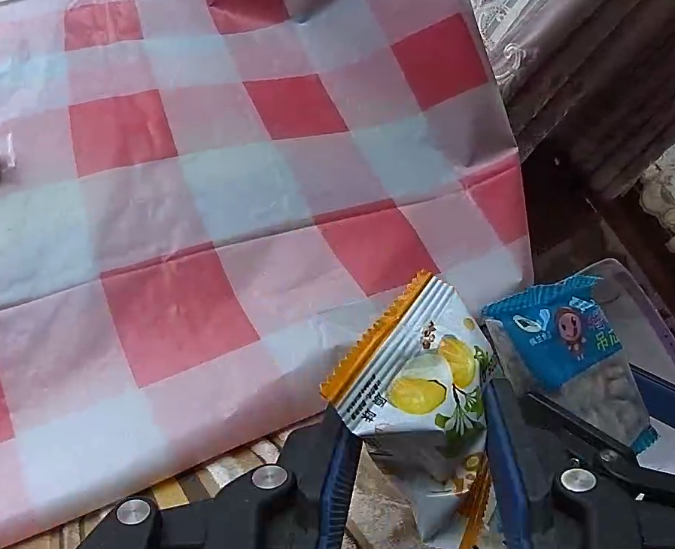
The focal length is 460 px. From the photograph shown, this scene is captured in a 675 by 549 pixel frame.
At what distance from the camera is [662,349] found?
1.242 feet

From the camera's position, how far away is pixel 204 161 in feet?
0.775

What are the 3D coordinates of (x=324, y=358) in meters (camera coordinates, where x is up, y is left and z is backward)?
(-0.036, 0.006, -0.197)

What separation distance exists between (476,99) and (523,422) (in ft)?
0.842

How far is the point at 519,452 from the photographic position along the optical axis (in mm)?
83

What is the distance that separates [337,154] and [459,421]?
204mm

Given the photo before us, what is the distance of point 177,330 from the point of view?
0.186 metres

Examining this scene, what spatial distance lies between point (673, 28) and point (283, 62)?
4.871 ft

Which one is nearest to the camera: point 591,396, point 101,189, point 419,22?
point 591,396

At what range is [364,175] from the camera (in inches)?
10.81

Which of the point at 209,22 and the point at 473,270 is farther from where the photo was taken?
the point at 209,22

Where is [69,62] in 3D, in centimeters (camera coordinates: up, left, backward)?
(12.7, 17.3, -23.3)

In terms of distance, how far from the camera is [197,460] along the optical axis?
158 mm

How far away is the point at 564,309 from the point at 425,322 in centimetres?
10.8

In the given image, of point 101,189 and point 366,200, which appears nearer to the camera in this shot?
point 101,189

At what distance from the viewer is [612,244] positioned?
5.476 ft

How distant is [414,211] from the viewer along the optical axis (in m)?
0.274
